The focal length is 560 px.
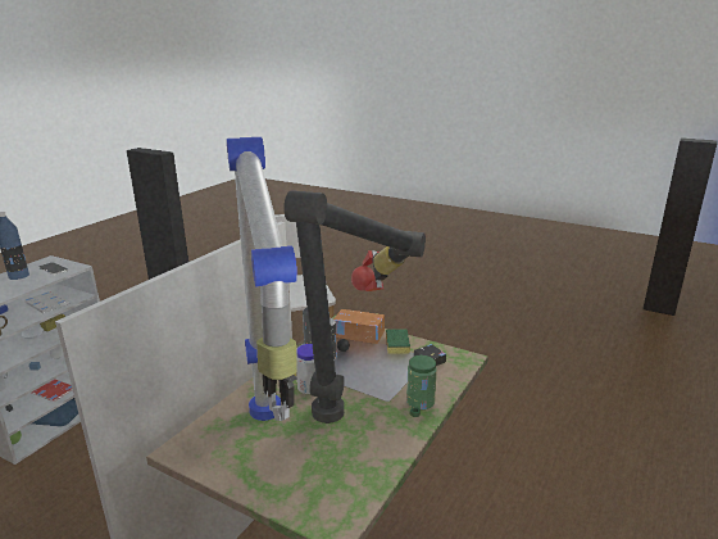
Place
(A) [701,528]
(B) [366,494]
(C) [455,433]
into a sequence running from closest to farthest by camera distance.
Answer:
(B) [366,494] → (A) [701,528] → (C) [455,433]

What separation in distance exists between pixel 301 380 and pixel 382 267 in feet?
1.303

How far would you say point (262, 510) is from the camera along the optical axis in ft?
4.037

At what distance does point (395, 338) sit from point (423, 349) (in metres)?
0.115

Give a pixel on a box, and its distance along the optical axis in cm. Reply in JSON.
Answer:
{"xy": [359, 326], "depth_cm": 187.9}

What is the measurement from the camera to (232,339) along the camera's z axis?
6.352 feet

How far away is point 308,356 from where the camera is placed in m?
1.573

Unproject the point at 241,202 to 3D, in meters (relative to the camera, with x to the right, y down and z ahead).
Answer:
(-0.251, -0.143, 1.206)

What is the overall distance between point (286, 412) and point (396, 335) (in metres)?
0.851

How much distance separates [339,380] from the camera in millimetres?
1479

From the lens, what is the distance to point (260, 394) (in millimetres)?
1501

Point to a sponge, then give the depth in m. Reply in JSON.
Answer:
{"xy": [398, 342], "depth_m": 1.837}

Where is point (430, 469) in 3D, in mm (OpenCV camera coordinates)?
(321, 901, 2529)

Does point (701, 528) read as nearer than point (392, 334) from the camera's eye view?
No

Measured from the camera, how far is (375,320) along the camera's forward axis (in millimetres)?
1899

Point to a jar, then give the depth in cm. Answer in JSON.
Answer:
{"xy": [421, 381], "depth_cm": 151.3}

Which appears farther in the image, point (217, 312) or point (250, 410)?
point (217, 312)

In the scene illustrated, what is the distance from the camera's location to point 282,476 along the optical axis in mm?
1323

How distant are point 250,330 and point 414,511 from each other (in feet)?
4.347

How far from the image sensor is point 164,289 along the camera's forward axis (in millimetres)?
1627
